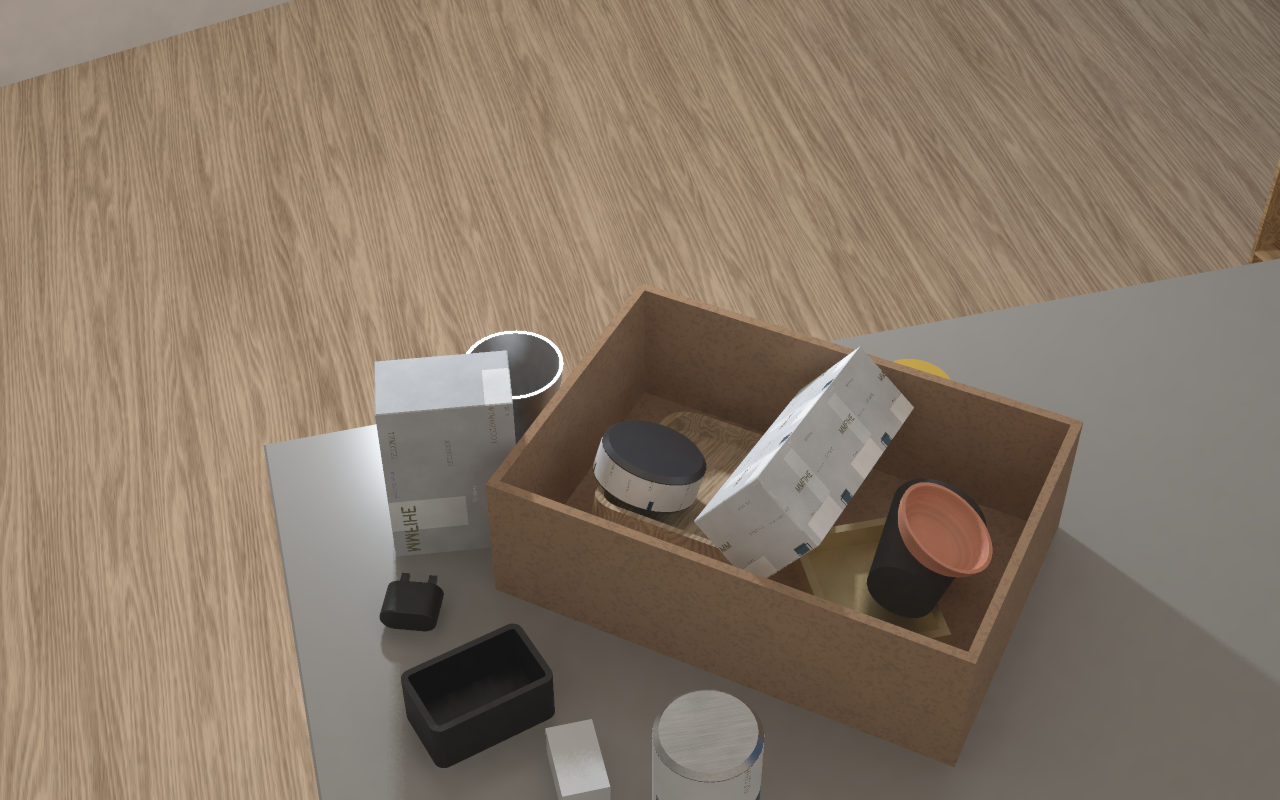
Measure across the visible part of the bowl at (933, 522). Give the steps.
Real size ≈ 8.0 cm
Opposite edges: (904, 493), (981, 570)
Apparent size = √((981 − 904)² + (570 − 493)²) = 109 px
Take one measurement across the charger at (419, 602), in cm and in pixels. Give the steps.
Real size ≈ 4.5 cm
Opposite edges: (384, 599), (441, 604)
Apparent size = √((441 − 384)² + (604 − 599)²) = 57 px
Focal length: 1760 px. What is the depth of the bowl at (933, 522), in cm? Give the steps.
Depth = focal length × real size ÷ apparent size = 1760 × 8.0 ÷ 109 = 129.2 cm
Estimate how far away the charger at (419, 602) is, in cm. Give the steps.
Depth = focal length × real size ÷ apparent size = 1760 × 4.5 ÷ 57 = 138.9 cm
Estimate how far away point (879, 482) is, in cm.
147.3
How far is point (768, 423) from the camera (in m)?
1.507
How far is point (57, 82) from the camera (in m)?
3.590
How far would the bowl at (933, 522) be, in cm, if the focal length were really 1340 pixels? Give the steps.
Depth = focal length × real size ÷ apparent size = 1340 × 8.0 ÷ 109 = 98.3 cm
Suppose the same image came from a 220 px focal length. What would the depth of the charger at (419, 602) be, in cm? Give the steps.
Depth = focal length × real size ÷ apparent size = 220 × 4.5 ÷ 57 = 17.4 cm
